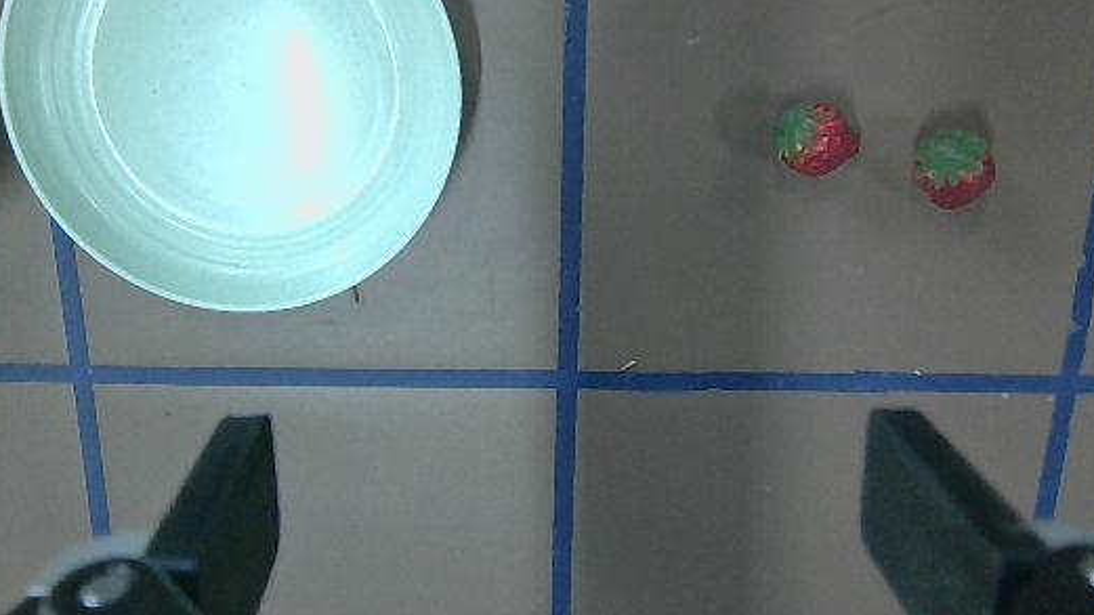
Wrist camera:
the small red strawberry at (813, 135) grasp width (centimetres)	3.0
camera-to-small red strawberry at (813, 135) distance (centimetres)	41.0
